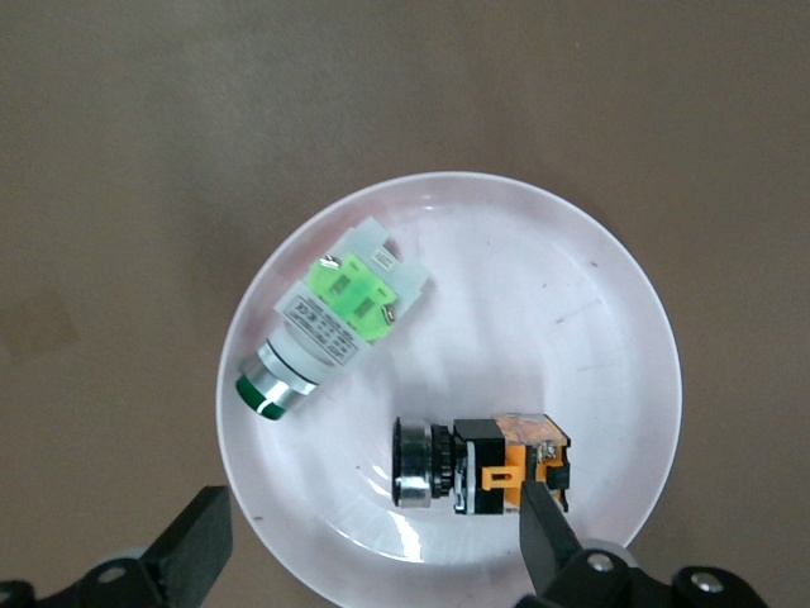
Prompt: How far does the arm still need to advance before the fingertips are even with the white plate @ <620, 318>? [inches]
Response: 1.8 in

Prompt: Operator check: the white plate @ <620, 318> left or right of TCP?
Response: right

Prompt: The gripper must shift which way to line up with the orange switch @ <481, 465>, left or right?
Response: right

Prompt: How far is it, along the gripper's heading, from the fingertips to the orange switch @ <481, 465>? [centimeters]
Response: 1.6 cm

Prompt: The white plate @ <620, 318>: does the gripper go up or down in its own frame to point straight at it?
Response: up

